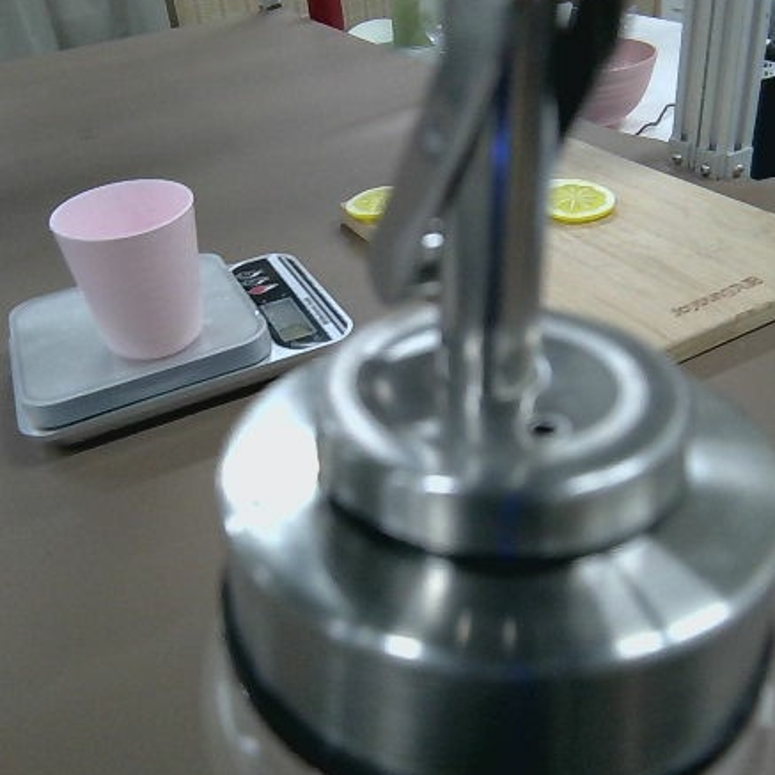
is the cup at (160, 318) thinner than 3 cm across
(Y/N)
N
How far back from the lens is the cup at (160, 318)?
approximately 45.3 cm
What is the length of the cup at (160, 318) at its widest or tallest, whichever is longer?
approximately 10.3 cm
